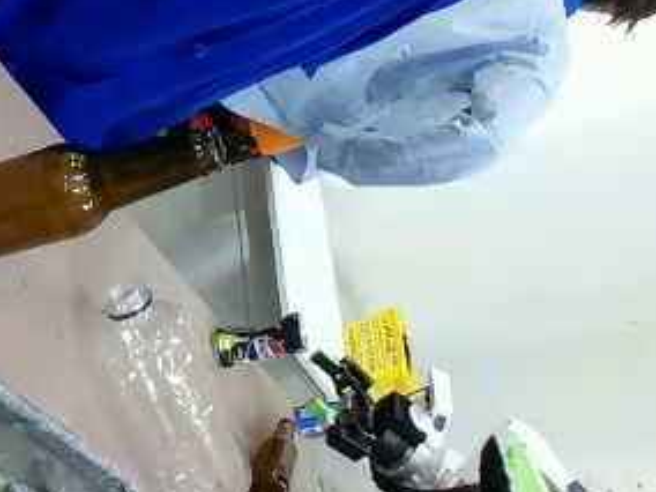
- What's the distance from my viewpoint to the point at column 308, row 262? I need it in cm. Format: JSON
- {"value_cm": 178.4}
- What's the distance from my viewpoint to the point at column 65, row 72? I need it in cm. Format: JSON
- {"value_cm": 68.9}
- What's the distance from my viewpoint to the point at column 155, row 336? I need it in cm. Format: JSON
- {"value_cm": 80.1}
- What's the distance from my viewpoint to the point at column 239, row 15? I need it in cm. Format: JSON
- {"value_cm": 66.2}
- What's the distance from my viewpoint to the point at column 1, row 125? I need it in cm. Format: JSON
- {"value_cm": 58.7}
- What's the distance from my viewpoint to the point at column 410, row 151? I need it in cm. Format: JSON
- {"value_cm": 131.4}
